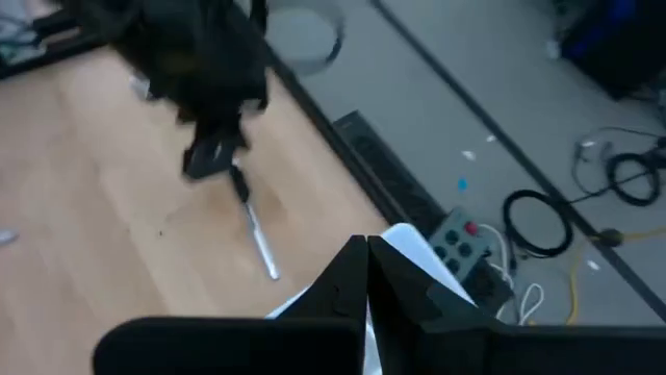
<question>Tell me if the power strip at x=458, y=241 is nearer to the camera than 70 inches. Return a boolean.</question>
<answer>true</answer>
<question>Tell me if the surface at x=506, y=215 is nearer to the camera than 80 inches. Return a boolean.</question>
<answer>true</answer>
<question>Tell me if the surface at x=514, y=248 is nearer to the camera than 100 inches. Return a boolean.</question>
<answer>true</answer>
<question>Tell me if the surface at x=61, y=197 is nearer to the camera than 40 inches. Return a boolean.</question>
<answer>true</answer>
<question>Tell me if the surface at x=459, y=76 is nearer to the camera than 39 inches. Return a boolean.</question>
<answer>false</answer>
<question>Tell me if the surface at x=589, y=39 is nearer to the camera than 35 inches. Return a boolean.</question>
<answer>false</answer>
